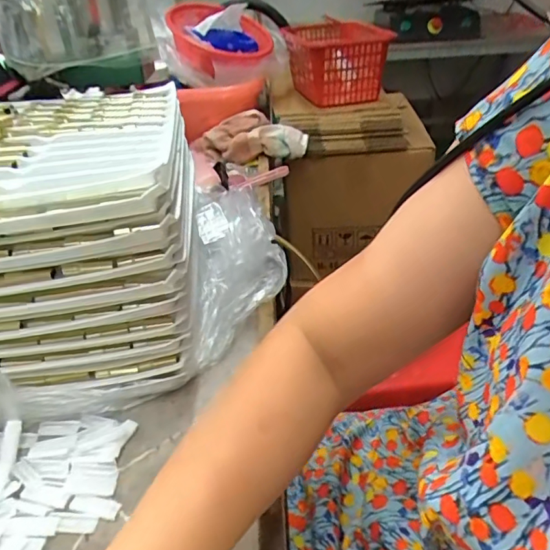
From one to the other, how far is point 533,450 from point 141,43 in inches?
26.75

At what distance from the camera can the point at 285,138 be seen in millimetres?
940

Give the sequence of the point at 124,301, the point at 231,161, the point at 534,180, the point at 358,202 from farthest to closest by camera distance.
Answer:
the point at 358,202 > the point at 231,161 > the point at 124,301 > the point at 534,180

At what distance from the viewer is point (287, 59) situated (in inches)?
42.85

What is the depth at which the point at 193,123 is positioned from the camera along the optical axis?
94.6 cm

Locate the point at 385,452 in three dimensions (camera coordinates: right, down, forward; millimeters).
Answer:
(100, 159, 438)

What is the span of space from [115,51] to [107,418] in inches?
16.94

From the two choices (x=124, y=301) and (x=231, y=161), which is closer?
(x=124, y=301)

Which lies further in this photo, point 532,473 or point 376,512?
point 376,512

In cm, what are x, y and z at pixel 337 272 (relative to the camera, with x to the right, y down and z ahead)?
(4.5, -0.2, 35.0)

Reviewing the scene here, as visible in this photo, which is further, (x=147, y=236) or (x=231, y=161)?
(x=231, y=161)

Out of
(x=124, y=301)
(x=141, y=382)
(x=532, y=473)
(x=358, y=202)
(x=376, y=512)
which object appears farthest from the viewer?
(x=358, y=202)

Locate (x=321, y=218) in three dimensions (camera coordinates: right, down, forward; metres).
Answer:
(0.099, -0.122, 1.046)

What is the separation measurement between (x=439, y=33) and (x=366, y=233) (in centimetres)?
122.8

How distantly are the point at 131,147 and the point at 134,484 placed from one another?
0.30 meters

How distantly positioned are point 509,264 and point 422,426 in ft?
0.81

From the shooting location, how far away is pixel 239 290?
56.4cm

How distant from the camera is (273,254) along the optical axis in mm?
603

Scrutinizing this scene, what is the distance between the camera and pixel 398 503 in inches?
15.43

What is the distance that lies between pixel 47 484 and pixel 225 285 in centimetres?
26.0

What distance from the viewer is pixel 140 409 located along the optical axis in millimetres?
482

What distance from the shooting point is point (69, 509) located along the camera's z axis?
0.40 meters

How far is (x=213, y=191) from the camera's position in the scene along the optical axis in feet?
2.49
